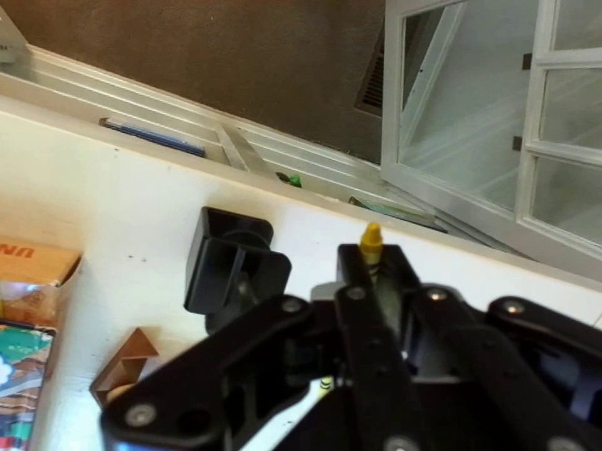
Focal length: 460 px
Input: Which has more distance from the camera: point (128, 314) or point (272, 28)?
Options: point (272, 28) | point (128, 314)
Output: point (272, 28)
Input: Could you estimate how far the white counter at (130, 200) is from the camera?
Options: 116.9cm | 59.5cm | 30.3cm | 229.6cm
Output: 30.3cm
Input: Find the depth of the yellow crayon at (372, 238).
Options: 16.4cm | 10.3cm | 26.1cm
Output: 16.4cm
